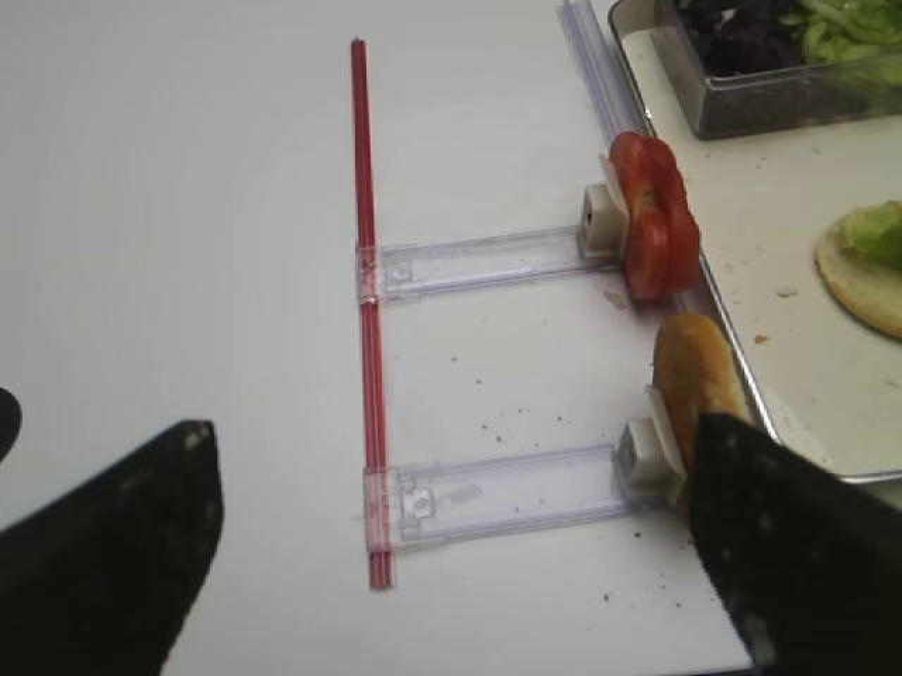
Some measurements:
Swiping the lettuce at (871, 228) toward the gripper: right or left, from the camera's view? Left
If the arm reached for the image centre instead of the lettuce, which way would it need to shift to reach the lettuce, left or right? Right
